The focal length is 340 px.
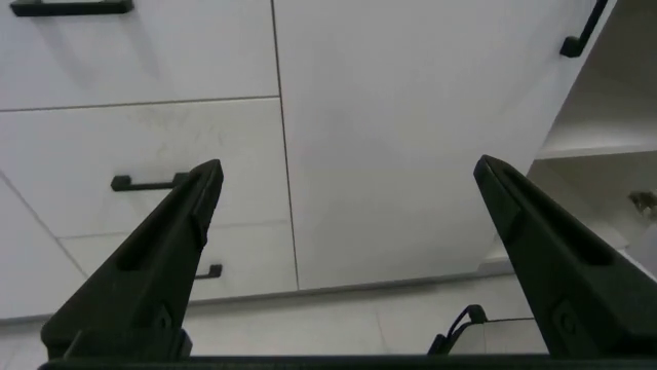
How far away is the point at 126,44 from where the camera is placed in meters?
0.352

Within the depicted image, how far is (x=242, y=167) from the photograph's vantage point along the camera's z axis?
46.5 cm

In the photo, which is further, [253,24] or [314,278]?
[314,278]

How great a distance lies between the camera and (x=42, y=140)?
411mm

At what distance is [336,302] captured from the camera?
75.1 centimetres

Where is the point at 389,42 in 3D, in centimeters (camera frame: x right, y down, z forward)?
(7.1, -16.6, 38.0)

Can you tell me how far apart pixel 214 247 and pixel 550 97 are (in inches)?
21.78

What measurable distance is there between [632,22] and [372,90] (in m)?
0.673

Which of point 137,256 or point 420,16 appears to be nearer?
point 137,256

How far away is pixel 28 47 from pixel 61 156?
0.136m

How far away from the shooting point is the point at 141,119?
406 millimetres

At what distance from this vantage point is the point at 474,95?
0.438 meters

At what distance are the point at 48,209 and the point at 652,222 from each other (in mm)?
1099

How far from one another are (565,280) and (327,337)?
2.253 feet

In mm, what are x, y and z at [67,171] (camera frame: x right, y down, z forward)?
(-343, -24, 442)

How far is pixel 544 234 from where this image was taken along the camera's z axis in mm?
88

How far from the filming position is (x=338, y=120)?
43.7 cm

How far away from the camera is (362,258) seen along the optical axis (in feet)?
2.075

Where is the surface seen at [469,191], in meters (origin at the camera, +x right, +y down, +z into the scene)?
(0.236, 0.004, 0.554)

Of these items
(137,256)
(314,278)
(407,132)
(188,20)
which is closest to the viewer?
(137,256)

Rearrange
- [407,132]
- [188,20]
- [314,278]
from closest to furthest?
[188,20]
[407,132]
[314,278]

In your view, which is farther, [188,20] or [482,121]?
[482,121]

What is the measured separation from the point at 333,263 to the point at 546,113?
1.374 ft
